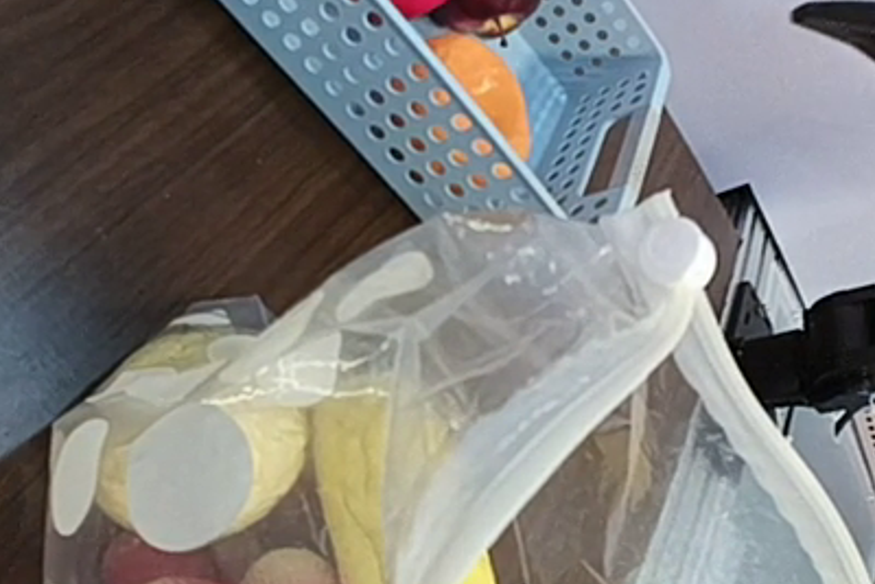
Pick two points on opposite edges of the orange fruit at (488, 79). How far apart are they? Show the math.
Actual span: about 6.3 cm
Endpoints: (452, 36), (530, 130)
Span in the image = sqrt((530 - 452)^2 + (130 - 36)^2) = 122 px
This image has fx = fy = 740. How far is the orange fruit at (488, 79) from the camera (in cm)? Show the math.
Distance from the camera = focal length * actual span / span in the image = 740 * 6.3 / 122 = 38.2 cm
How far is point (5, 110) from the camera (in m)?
0.255
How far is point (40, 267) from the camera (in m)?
0.252
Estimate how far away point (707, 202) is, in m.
0.645
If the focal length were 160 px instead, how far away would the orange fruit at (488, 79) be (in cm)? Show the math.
Distance from the camera = focal length * actual span / span in the image = 160 * 6.3 / 122 = 8.3 cm
